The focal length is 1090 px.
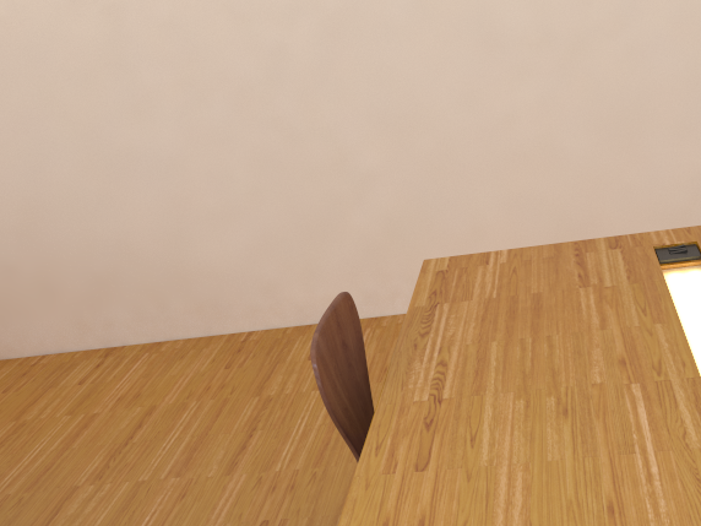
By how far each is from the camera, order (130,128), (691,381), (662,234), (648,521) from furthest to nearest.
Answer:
(130,128), (662,234), (691,381), (648,521)

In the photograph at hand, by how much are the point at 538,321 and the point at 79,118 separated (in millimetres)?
2575

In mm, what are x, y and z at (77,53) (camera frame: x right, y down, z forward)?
(-1007, -772, 4056)

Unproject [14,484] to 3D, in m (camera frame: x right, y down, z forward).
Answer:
(-1.01, 0.67, 3.24)

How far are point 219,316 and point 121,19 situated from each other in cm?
118

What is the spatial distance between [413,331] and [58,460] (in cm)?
168

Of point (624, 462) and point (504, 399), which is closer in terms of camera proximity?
point (624, 462)

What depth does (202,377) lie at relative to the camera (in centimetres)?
386

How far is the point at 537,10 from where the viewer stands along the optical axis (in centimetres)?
376

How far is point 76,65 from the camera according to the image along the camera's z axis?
4.07 meters

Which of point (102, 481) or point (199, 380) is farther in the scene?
point (199, 380)

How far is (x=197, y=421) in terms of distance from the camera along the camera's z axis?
347cm

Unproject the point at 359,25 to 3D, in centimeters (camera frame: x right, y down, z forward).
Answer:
(3, -83, 387)

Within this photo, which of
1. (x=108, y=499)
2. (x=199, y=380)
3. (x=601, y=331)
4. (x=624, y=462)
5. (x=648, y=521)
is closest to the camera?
(x=648, y=521)

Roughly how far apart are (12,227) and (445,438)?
3077mm

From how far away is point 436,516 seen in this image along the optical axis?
1417mm

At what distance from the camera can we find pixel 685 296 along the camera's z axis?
6.94 ft

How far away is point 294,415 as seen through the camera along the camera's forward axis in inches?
133

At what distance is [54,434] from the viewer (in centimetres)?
358

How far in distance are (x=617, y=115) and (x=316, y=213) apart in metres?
1.14

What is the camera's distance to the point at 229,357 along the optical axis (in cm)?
401

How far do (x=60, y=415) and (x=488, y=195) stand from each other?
171 cm

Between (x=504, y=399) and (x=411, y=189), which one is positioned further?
(x=411, y=189)
